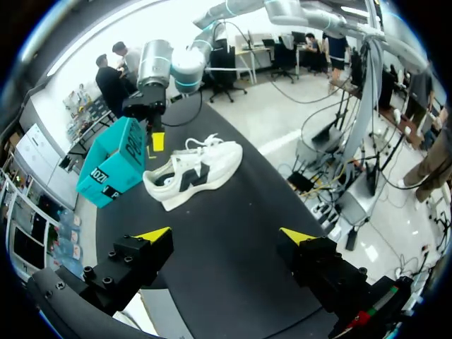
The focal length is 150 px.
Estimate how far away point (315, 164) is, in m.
0.995
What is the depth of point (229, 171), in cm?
40.9
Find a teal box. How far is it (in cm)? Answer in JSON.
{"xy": [114, 166], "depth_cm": 39.5}
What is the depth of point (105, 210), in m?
0.455
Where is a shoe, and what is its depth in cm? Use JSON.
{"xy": [196, 169], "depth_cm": 36.9}
